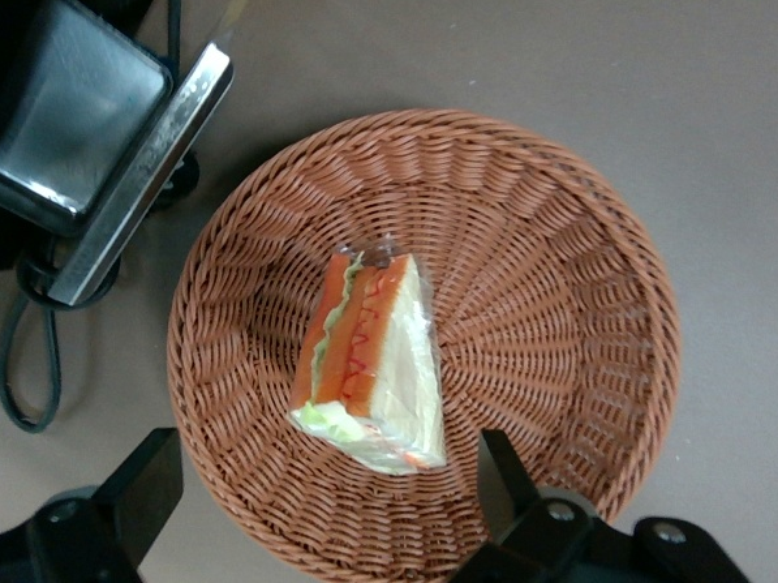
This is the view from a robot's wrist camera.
How far off is the basket seen at (x=550, y=296) from whoever took this picture? 31.9cm
Move the end effector until it points at the basket seen at (x=550, y=296) — how far in each direction, sideways and vertical? 12.6cm to the right, then 1.4cm up
